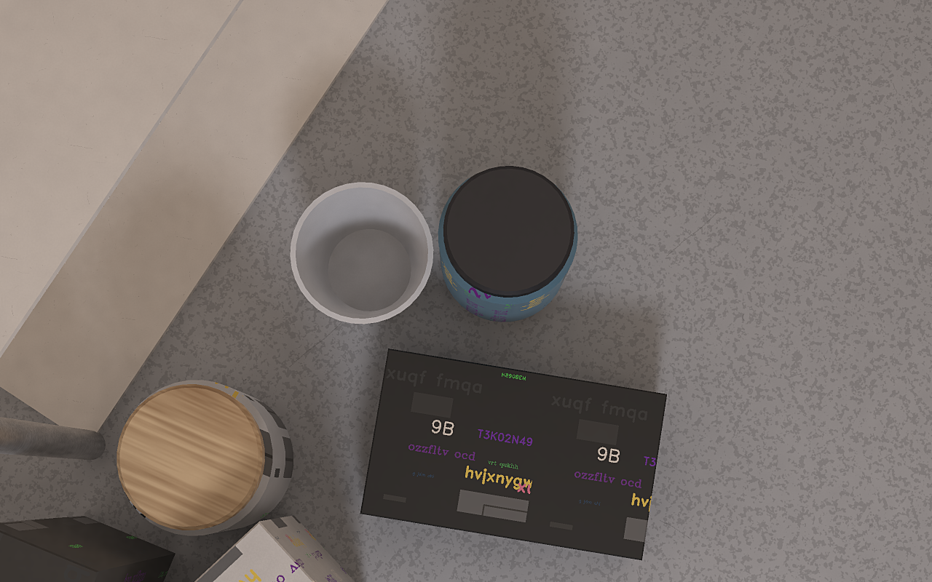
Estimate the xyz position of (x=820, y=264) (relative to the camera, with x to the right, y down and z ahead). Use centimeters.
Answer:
(21.6, -1.6, 104.0)

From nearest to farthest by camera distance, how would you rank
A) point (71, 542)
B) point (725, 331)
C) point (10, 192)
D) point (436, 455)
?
1. point (10, 192)
2. point (71, 542)
3. point (436, 455)
4. point (725, 331)

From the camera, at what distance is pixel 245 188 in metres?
1.040

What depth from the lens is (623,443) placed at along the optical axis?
972 millimetres

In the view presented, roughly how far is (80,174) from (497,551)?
38.6 cm

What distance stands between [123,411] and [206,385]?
0.455 ft

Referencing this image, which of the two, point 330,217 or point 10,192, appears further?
point 330,217

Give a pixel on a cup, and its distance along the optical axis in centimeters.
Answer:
[361, 252], 103.7 centimeters

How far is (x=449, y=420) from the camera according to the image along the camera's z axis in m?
0.973

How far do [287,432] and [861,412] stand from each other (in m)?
0.346

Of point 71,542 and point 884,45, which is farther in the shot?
point 884,45

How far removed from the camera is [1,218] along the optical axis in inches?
29.66

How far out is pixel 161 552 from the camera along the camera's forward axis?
0.993 m

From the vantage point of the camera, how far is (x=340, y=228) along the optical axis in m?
1.019

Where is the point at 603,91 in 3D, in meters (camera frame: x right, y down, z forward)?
(0.085, -0.123, 1.053)

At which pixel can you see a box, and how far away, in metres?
[514, 454], 0.971 metres

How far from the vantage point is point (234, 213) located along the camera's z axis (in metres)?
1.038

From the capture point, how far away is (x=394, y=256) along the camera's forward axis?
1.037 m

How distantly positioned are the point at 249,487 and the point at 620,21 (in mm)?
381
